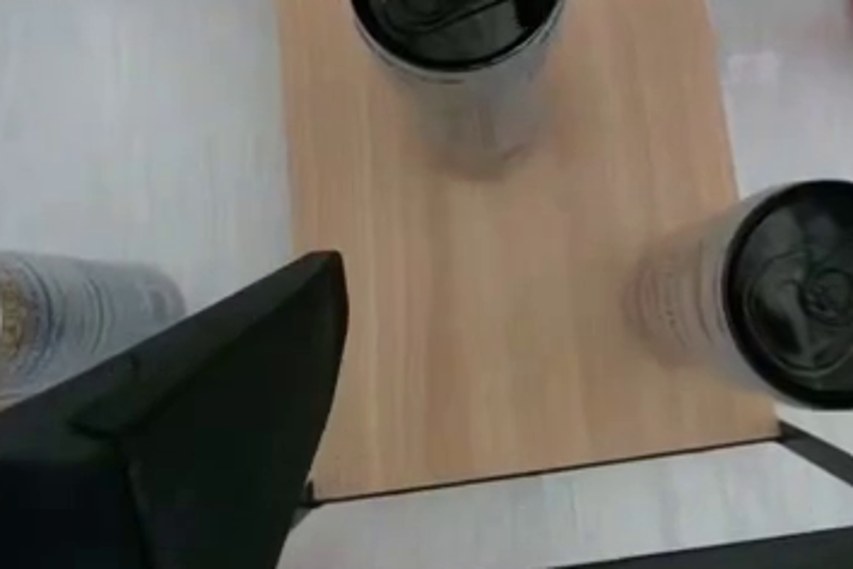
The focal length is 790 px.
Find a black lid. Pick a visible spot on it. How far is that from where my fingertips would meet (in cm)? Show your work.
Where the fingertips would meet: pixel (621, 303), depth ≈ 10.9 cm
Black lid: pixel (813, 244), depth ≈ 19.0 cm
Forward = object depth − fingertip depth = 19.0 − 10.9 = 8.1 cm
Right of the fingertips ≈ 5.5 cm
Down from the fingertips ≈ 0.0 cm
Distance = √(forward² + right² + down²) = √(8.1² + 5.5² + 0.0²) = 9.8 cm
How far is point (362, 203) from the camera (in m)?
0.341
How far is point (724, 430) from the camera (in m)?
0.329
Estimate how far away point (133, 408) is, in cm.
6.3
